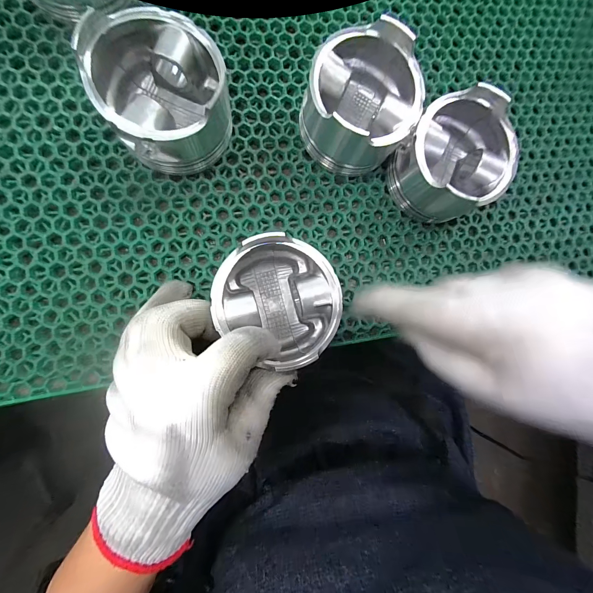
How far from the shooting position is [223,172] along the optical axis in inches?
8.44

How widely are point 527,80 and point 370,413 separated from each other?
349 mm

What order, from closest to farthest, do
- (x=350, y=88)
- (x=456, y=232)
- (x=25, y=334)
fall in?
(x=25, y=334) → (x=350, y=88) → (x=456, y=232)

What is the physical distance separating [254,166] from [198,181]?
43 mm

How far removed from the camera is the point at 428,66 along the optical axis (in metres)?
0.242

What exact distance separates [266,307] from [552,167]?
0.942 feet

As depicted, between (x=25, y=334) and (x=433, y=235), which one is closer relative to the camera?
(x=25, y=334)

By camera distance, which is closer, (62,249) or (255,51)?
(62,249)

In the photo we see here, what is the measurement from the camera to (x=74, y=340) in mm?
191

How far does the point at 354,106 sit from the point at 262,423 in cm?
23.8

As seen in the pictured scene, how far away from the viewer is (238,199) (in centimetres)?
21.4

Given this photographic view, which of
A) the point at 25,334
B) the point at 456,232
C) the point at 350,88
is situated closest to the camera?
the point at 25,334

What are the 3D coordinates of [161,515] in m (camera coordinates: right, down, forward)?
(-0.069, 0.112, 0.144)

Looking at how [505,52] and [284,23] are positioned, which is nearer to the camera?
[284,23]

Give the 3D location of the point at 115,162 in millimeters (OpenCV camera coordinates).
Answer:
(-129, -95, 201)

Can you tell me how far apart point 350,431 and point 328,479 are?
7.2 centimetres

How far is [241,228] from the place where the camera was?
0.213 metres

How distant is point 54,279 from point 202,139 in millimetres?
138

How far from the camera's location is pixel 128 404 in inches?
5.70

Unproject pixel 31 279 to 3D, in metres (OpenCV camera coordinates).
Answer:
(-0.177, -0.011, 0.189)

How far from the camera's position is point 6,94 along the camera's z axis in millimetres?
192

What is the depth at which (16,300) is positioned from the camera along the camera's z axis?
187 mm

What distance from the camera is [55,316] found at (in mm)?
190
